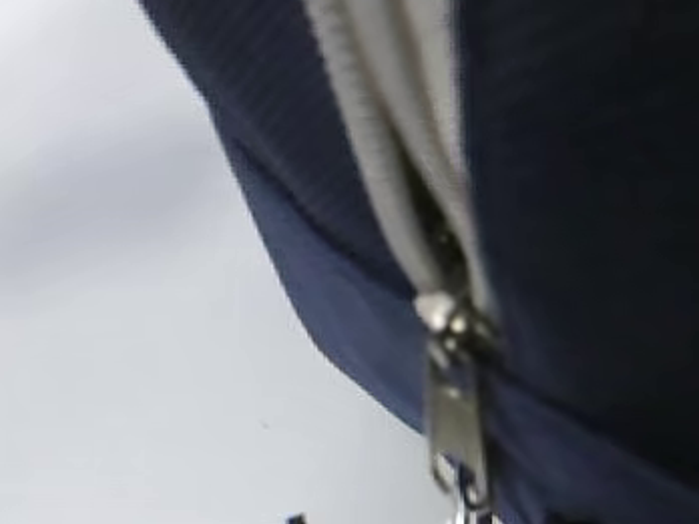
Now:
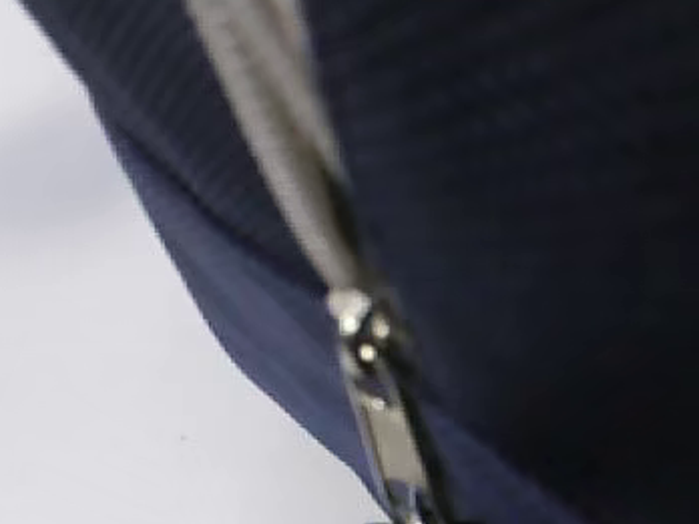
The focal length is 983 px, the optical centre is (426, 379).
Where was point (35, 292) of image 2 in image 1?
[108, 317]
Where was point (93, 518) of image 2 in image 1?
[176, 520]
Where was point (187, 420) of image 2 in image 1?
[256, 428]
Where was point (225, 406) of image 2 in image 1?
[290, 413]
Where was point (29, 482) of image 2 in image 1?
[115, 490]
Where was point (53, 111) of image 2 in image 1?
[113, 151]
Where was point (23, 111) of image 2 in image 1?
[85, 152]
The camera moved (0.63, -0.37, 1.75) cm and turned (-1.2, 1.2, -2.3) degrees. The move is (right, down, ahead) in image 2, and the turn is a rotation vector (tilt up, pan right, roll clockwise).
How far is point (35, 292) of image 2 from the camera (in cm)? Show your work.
Same point in image 1: (108, 317)
Lens distortion: small
Corrected for the turn = (108, 317) rotated by (1.2, -1.2, 2.3) degrees = (88, 283)
Shift in x = 88 − 35 = 53 px
Pixels from centre = 88 − 426 = -338 px
Depth = (focal length × move right − pixels from centre × move ahead) / shift = (983 × 0.63 − (-338) × 1.75) / 53 = (619.29 − (-591.5)) / 53 = 1210.79 / 53 = 22.8 cm
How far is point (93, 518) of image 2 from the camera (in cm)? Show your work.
Same point in image 1: (176, 520)
Lens distortion: small
Corrected for the turn = (176, 520) rotated by (1.2, -1.2, 2.3) degrees = (150, 489)
Shift in x = 150 − 93 = 57 px
Pixels from centre = 150 − 426 = -276 px
Depth = (focal length × move right − pixels from centre × move ahead) / shift = (983 × 0.63 − (-276) × 1.75) / 57 = (619.29 − (-483)) / 57 = 1102.29 / 57 = 19.3 cm
